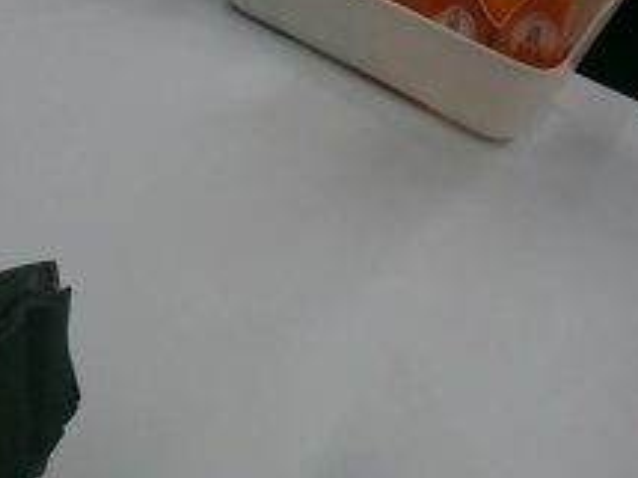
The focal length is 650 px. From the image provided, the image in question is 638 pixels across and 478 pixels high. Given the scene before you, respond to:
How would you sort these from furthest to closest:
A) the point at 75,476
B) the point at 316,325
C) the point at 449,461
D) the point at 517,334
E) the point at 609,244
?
the point at 609,244 > the point at 517,334 > the point at 316,325 > the point at 449,461 > the point at 75,476

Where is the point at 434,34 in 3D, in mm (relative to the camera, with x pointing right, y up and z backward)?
(63, 111, -357)

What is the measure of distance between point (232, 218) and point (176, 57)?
0.446ft

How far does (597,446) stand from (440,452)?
6.3cm

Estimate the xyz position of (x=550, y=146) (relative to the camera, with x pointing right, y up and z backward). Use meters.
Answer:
(0.143, 0.057, -0.403)

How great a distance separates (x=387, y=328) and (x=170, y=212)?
97 mm

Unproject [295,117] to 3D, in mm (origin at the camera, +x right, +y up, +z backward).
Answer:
(-13, 64, -343)

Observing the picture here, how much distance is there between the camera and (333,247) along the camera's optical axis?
0.268 meters

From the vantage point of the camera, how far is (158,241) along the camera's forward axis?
0.242 metres

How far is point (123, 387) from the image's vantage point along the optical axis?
0.623 feet

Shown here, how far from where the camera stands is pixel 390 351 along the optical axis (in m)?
0.231

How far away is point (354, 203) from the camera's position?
296mm

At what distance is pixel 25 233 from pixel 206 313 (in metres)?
0.071

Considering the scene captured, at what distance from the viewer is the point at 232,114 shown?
32.8 centimetres

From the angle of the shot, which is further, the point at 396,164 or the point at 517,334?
the point at 396,164

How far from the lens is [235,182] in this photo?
28.5 cm

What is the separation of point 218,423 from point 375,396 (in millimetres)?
54

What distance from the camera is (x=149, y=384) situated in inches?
7.59

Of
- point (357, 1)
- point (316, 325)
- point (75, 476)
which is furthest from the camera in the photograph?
point (357, 1)

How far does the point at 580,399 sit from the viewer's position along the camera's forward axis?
9.42 inches

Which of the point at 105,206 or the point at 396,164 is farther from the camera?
the point at 396,164

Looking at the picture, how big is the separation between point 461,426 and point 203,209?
0.430 ft

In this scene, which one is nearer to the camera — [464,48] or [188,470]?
[188,470]
